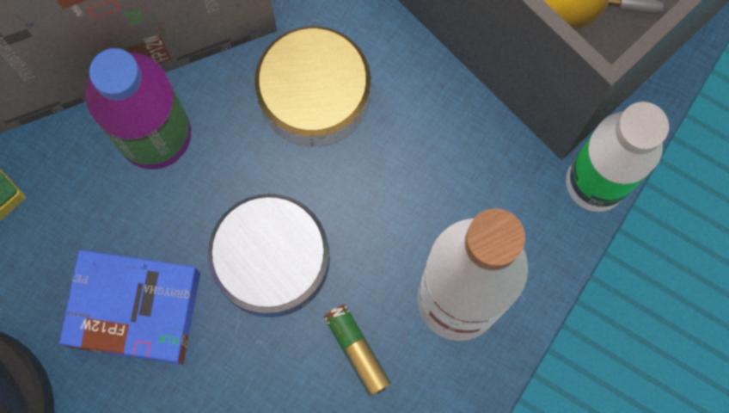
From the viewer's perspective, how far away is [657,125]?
677 mm

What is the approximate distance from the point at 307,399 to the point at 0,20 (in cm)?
32.8

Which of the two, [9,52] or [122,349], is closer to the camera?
[9,52]

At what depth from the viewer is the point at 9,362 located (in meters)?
0.751

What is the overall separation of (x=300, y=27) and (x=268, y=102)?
0.063 meters

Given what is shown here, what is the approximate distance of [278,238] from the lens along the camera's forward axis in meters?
0.770

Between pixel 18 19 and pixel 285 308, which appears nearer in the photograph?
pixel 18 19

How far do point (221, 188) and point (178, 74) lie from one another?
9.6cm

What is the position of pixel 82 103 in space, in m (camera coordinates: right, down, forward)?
(-0.212, -0.077, 0.829)

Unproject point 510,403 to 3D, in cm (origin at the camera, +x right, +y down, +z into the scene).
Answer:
(10.3, 14.0, 77.9)

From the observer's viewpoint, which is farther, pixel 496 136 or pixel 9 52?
pixel 496 136

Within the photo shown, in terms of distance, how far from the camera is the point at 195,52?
81.9 centimetres

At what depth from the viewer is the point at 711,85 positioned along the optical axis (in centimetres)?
164.0

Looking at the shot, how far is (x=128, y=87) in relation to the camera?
0.688 metres

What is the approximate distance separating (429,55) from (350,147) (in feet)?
0.310

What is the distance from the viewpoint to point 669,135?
823 millimetres

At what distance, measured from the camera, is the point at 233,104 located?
0.829 m
